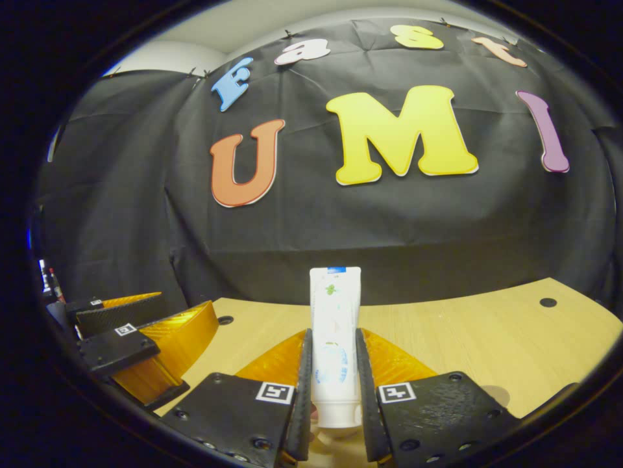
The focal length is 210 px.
<question>Looking at this photo, what's the depth of the point at (403, 89)? Measure in cm. Number only.</question>
<answer>41.1</answer>
<question>Need to know the nearer one: the point at (464, 114) or the point at (264, 107).</question>
<answer>point at (464, 114)</answer>
<question>how far between the point at (464, 114) and the point at (415, 121)
Measure in cm. Number only.</question>
<answer>14.8</answer>
<question>Judge whether the point at (279, 281) lies more than 80 cm away from the camera. Answer yes or no.</question>
<answer>no</answer>
<question>Which is closer to the camera if you compare the point at (441, 121) and the point at (293, 302)?</question>
<answer>point at (441, 121)</answer>
